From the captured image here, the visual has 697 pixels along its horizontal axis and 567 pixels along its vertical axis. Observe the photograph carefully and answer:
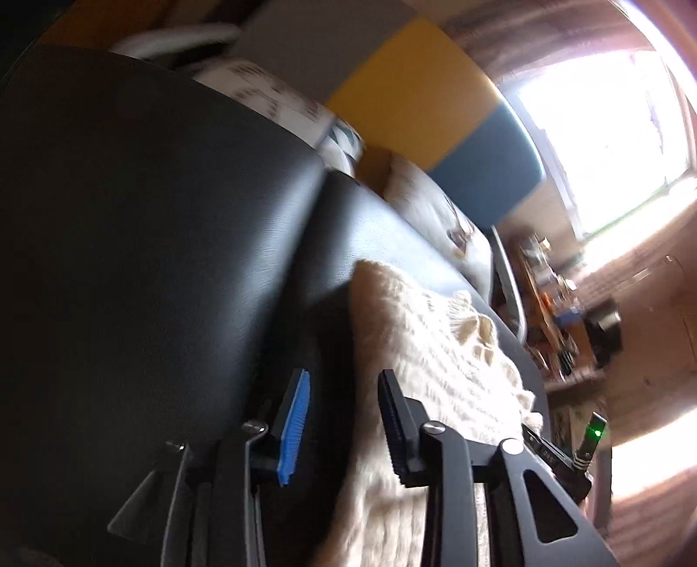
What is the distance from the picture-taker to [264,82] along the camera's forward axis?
0.43 meters

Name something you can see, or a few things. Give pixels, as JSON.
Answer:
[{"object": "bright window", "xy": [610, 130]}]

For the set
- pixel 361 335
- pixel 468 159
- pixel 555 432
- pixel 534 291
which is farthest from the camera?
pixel 555 432

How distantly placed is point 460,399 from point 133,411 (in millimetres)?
222

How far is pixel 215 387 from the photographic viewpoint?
4.97 inches

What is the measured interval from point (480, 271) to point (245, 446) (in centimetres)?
82.6

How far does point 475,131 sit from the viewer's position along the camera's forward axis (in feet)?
2.03

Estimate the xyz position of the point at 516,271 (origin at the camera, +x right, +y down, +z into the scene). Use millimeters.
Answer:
(905, -163, 1173)

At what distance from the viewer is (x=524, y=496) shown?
0.04 m

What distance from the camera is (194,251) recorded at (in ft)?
0.48

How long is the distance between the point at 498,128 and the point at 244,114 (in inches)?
30.98

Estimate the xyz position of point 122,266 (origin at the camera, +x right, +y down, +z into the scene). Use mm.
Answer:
(-125, -21, 112)

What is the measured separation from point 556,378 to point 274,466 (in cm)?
196.7

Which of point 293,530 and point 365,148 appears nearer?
point 293,530

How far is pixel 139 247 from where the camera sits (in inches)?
4.82

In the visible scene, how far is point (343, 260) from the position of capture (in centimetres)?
23.1

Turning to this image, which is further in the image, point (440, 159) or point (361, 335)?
point (440, 159)

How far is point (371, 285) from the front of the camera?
189 mm
